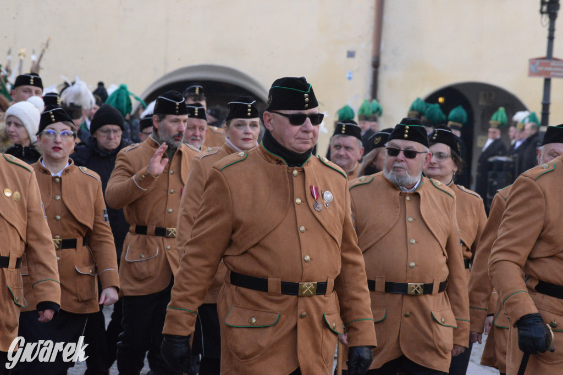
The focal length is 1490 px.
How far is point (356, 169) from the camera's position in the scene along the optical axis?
45.4 feet

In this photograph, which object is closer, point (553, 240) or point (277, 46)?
point (553, 240)

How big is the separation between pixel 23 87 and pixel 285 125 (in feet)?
32.0

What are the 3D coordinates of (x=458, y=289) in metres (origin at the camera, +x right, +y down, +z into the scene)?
(1.14, 0.66, 9.57)

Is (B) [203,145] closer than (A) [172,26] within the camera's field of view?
Yes

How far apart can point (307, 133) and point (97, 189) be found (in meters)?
3.79

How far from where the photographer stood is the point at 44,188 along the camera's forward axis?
406 inches

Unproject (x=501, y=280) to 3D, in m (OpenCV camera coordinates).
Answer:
(1.11, 0.47, 7.49)

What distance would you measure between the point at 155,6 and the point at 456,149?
1738cm

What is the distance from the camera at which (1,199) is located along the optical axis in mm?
7816

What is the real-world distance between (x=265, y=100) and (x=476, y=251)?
21779 millimetres

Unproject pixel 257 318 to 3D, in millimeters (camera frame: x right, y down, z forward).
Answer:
(-110, 603, 6863)

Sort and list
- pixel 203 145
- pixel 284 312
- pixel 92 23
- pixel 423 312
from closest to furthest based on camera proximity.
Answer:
1. pixel 284 312
2. pixel 423 312
3. pixel 203 145
4. pixel 92 23

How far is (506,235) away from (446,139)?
3.91 metres

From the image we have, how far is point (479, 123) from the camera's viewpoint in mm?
34637

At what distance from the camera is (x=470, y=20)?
30.1 metres

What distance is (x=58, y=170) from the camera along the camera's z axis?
10.5 metres

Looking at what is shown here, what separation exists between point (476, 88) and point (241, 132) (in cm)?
2377

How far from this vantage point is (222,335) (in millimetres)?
7087

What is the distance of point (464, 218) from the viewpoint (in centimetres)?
1098

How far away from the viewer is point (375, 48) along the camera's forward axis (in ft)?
98.4

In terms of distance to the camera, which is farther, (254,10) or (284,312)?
(254,10)

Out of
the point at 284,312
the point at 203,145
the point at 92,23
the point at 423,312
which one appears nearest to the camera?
the point at 284,312
